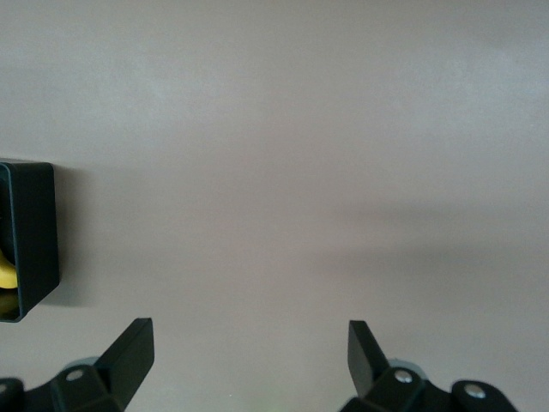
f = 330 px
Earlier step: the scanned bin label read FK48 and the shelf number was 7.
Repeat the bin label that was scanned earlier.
The scanned bin label was FK48.
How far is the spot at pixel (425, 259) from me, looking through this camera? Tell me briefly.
The depth of the spot at pixel (425, 259) is 56.2 centimeters.
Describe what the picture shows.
A plain, light grayish surface with a dark open container holding something yellow at the left edge, and two black gripper fingers at the bottom.
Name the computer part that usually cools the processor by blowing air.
A fan
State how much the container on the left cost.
I can't tell what it cost from a photo.
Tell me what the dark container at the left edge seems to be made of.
It seems to be made of plastic.
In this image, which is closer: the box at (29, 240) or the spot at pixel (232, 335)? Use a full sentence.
Between the box at (29, 240) and the spot at pixel (232, 335), the one that comes first in depth is the box at (29, 240).
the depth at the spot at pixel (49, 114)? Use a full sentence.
The estimated depth of the spot at pixel (49, 114) from the camera is 52.7 centimeters.
